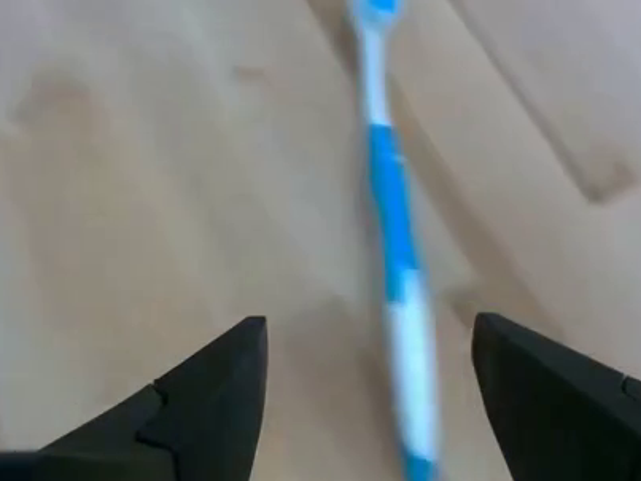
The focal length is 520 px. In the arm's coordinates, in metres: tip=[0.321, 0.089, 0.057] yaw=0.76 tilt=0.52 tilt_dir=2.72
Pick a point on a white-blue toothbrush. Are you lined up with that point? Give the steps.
White-blue toothbrush: at (406, 271)
Spot straight below the gripper: (404, 331)
Offset right in the picture ≈ 0.000 m
Offset up in the picture ≈ 0.019 m
Picture right, in the arm's axes = (cos(yaw), sin(yaw)) = (cos(0.76), sin(0.76)) = (0.725, 0.689)
Picture up, in the arm's axes = (-sin(yaw), cos(yaw)) = (-0.689, 0.725)
Move = offset right × picture right + offset up × picture up = 0.000 × (0.725, 0.689) + 0.019 × (-0.689, 0.725) = (-0.013, 0.014) m
Target = tip + move = (0.321, 0.089) + (-0.013, 0.014) = (0.308, 0.103) m
Length of the move = √((-0.013)² + 0.014²) = 0.019 m
Lined up (within 0.02 m)? 0.019 < 0.02, so yes
